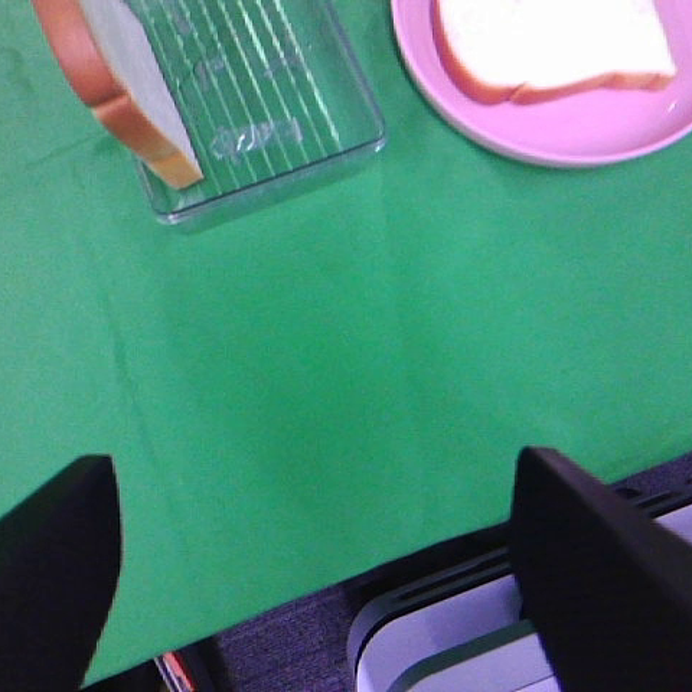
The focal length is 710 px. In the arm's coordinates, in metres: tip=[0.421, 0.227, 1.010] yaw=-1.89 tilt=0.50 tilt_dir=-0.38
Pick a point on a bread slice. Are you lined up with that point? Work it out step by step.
Bread slice: at (522, 51)
Where the gripper would land: (286, 440)
Gap right in the picture ≈ 0.134 m
Gap up in the picture ≈ 0.226 m
Picture right, in the arm's axes = (cos(yaw), sin(yaw)) = (cos(-1.89), sin(-1.89)) = (-0.314, -0.949)
Picture up, in the arm's axes = (-sin(yaw), cos(yaw)) = (0.949, -0.314)
Move = gap right × picture right + gap up × picture up = 0.134 × (-0.314, -0.949) + 0.226 × (0.949, -0.314) = (0.172, -0.198) m
Goal = tip + move = (0.421, 0.227) + (0.172, -0.198) = (0.593, 0.029) m
Length of the move = √(0.172² + (-0.198)²) = 0.262 m
Lined up (within 0.02 m)? 0.262 ≥ 0.02, so no
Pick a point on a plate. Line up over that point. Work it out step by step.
Plate: at (601, 126)
Where the gripper would land: (286, 440)
Gap right in the picture ≈ 0.185 m
Gap up in the picture ≈ 0.188 m
Picture right, in the arm's axes = (cos(yaw), sin(yaw)) = (cos(-1.89), sin(-1.89)) = (-0.314, -0.949)
Picture up, in the arm's axes = (-sin(yaw), cos(yaw)) = (0.949, -0.314)
Move = gap right × picture right + gap up × picture up = 0.185 × (-0.314, -0.949) + 0.188 × (0.949, -0.314) = (0.120, -0.235) m
Goal = tip + move = (0.421, 0.227) + (0.120, -0.235) = (0.541, -0.008) m
Length of the move = √(0.120² + (-0.235)²) = 0.264 m
Already lined up (within 0.02 m)? 0.264 ≥ 0.02, so no
